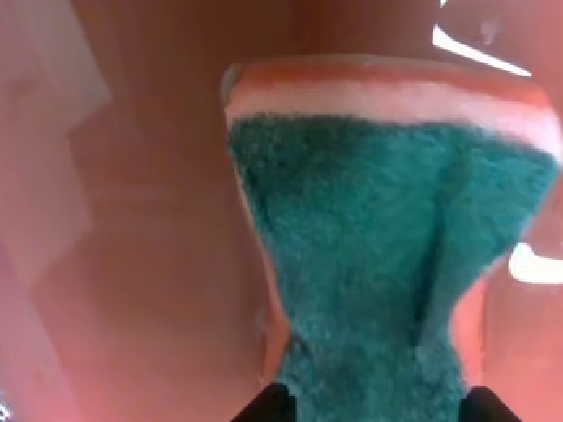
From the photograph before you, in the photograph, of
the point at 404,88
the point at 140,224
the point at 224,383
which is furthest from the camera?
the point at 224,383

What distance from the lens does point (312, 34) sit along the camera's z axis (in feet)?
0.31

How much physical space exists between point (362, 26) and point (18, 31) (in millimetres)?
60

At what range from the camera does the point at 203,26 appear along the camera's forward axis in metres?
0.10

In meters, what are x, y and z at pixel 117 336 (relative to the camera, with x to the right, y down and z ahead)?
(-0.039, 0.031, 0.138)

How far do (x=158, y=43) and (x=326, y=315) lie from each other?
0.186 ft

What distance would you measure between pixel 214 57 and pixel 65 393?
10.2 cm

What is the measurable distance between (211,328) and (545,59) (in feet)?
0.31

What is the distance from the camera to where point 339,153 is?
76mm

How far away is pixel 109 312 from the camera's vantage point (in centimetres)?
13.5

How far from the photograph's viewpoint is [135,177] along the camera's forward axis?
11.5 centimetres

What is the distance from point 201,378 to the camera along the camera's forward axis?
0.14 metres

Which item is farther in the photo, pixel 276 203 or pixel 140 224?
pixel 140 224

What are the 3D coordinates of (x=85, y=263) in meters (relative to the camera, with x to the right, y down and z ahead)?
(-0.043, 0.012, 0.128)

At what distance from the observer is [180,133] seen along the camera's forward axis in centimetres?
10.8

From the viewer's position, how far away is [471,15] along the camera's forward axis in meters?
0.09

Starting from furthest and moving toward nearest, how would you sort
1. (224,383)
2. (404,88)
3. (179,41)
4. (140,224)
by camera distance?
(224,383) → (140,224) → (179,41) → (404,88)

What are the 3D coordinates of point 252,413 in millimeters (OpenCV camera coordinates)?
(-4, 30, 81)

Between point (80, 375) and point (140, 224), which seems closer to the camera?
point (140, 224)

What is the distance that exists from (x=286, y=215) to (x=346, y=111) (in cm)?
1.9

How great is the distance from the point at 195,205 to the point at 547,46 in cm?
7.5

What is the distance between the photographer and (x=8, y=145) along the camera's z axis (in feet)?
0.38

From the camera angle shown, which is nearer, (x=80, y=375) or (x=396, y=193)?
(x=396, y=193)
